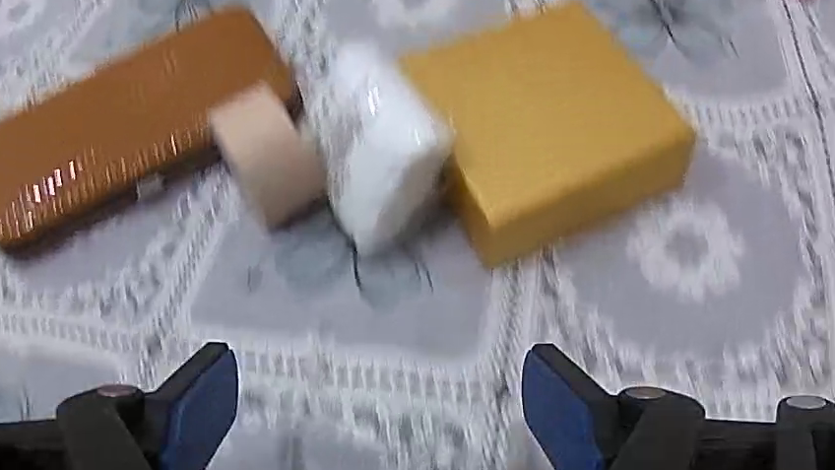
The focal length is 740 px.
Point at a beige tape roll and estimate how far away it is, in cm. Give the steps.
Pixel: (268, 162)
Edges: (237, 95), (303, 212)
Size in pixels = √((303 − 237)² + (212 − 95)²) = 134 px
Real size ≈ 4.9 cm
Depth = focal length × real size / size in pixels = 740 × 4.9 / 134 = 27.1 cm
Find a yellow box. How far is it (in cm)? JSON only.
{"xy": [553, 132], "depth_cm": 25.1}
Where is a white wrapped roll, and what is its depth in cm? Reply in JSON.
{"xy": [381, 152], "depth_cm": 24.4}
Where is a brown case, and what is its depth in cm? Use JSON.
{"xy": [140, 132], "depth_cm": 30.1}
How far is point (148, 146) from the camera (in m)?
0.296
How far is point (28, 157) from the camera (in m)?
0.303
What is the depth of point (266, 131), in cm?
25.6
